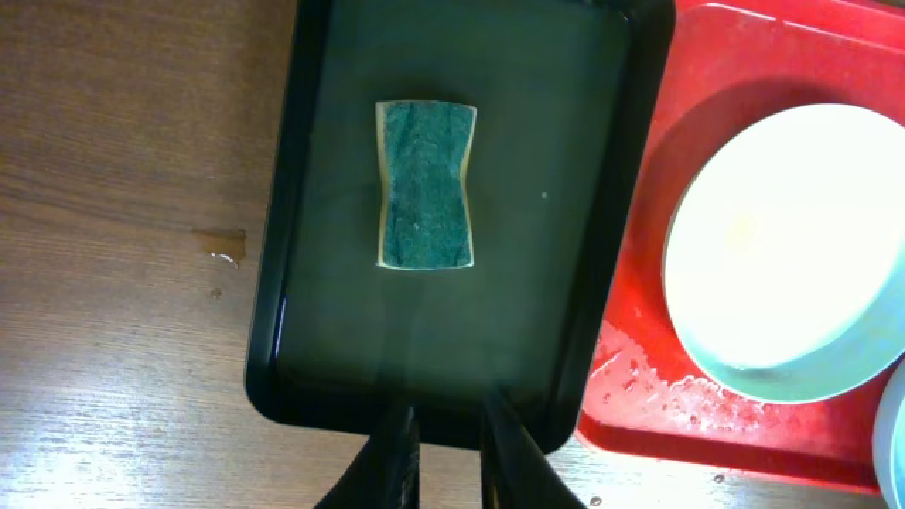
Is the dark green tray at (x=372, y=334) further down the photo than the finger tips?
No.
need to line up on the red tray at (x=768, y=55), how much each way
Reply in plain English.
Slide 19.6 centimeters to the right and 5.9 centimeters up.
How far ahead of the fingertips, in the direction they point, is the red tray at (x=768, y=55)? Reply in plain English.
23.8 centimeters or so.
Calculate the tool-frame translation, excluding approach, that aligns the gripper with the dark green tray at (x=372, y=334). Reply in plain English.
The sideways and vertical offset from the gripper's axis to the dark green tray at (x=372, y=334) is 4.9 centimeters to the left and 9.7 centimeters down.
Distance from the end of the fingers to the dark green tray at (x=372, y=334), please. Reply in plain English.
Approximately 19.6 centimeters.
